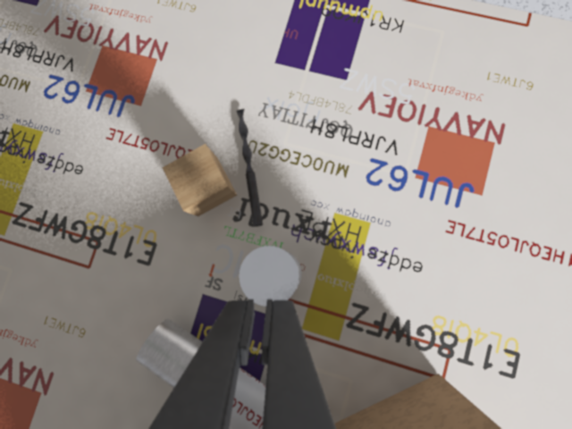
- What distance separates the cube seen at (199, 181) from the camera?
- About 16.2 cm.
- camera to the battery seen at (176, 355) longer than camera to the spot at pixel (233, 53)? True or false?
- False.
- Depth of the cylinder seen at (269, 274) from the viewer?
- About 14.0 cm.
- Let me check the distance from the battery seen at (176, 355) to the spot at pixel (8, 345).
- About 9.1 cm.
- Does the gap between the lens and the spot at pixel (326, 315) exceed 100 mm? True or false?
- True.
